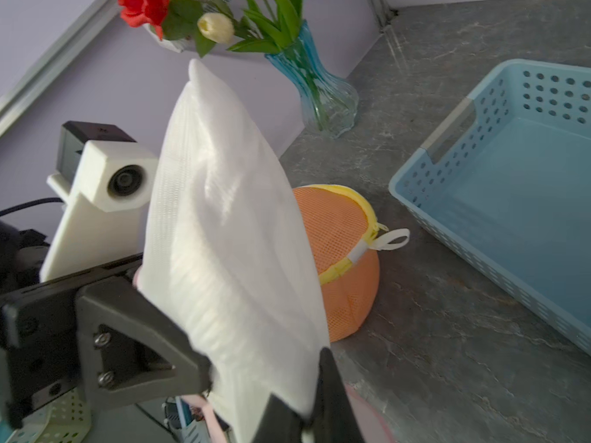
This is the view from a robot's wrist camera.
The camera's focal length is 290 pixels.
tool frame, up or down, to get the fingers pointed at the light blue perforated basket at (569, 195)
It's down in the gripper's frame.
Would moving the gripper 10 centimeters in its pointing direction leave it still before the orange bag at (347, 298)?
yes
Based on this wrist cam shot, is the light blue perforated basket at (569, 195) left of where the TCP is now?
no
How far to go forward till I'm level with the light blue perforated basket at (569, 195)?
Roughly 22.3 centimeters.
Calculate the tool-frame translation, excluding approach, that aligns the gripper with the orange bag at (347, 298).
You'd move 4.6 centimeters right and 14.9 centimeters down.
